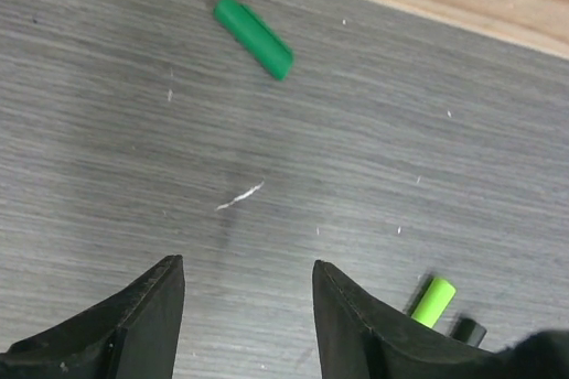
Find the depth of the green cap at (238, 19).
7.3 inches
Measure the green cap at (238, 19) for me, longest side.
1.6 inches
Estimate the green cap at (238, 19)'s real width, not how big it looks in the image.
0.5 inches
